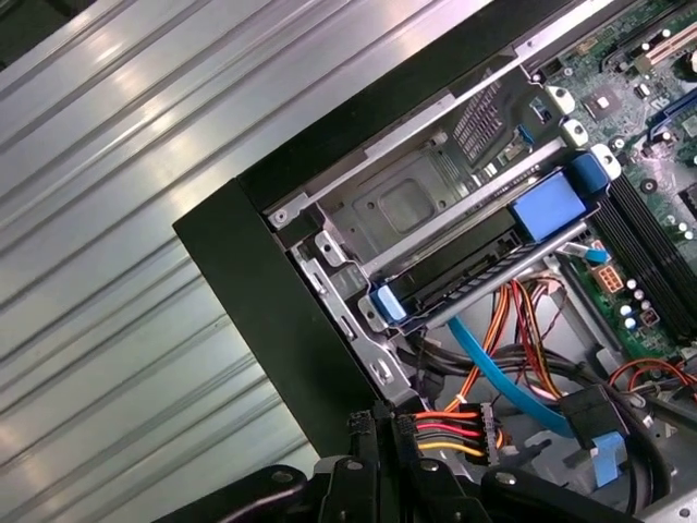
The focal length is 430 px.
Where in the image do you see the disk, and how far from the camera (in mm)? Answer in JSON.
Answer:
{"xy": [479, 255], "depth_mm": 197}

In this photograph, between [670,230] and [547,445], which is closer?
[547,445]

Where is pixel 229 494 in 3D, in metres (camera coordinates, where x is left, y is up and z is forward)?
(0.027, -0.051, 0.097)

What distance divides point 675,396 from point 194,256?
320 millimetres

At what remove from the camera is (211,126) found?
1.194 feet

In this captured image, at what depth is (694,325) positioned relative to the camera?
0.313 metres

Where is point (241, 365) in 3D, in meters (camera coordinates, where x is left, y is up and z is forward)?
(0.090, -0.083, 0.361)

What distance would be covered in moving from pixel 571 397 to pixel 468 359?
0.453 ft

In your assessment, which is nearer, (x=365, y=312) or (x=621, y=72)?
(x=365, y=312)

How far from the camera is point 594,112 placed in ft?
1.066

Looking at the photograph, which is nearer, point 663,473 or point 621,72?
point 663,473

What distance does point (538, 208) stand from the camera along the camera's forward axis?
0.191m

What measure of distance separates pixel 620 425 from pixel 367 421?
0.260 feet

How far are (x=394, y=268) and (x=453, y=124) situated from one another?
157mm

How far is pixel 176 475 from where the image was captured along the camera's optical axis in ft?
1.191

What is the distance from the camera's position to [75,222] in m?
0.371

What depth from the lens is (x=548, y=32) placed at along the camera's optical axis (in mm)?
182

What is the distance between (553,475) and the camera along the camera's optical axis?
28.3 cm
